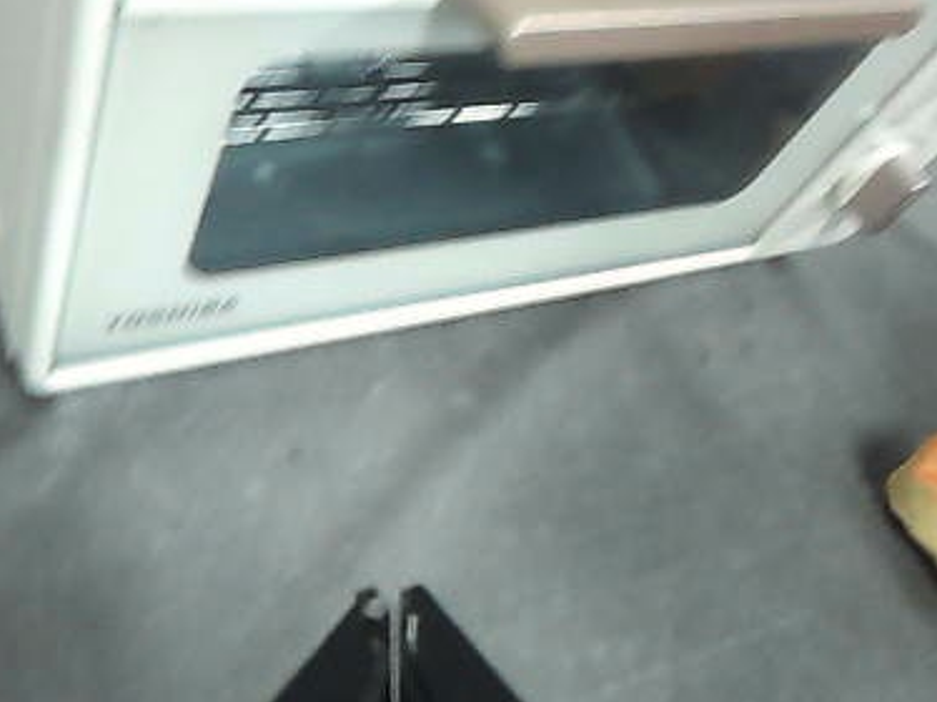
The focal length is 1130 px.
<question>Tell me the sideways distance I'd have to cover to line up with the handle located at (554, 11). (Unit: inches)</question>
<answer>right 1.3</answer>
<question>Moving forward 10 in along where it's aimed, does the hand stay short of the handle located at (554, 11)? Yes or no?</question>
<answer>No</answer>
